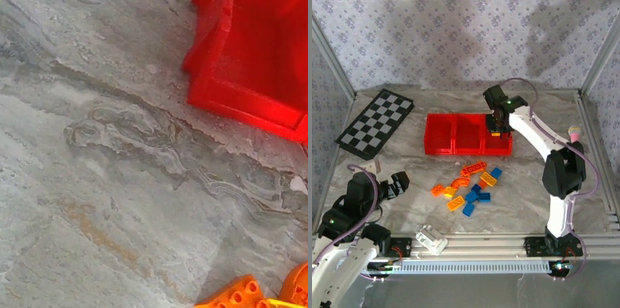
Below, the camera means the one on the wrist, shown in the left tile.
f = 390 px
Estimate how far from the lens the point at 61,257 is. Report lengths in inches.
Roughly 10 in.
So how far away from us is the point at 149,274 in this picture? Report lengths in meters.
Roughly 0.28 m.
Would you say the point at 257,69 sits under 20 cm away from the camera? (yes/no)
No.
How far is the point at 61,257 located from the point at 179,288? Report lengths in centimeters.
Roughly 9 cm.
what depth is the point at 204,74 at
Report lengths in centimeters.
Roughly 32 cm.
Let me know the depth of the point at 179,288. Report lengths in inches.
Roughly 11 in.
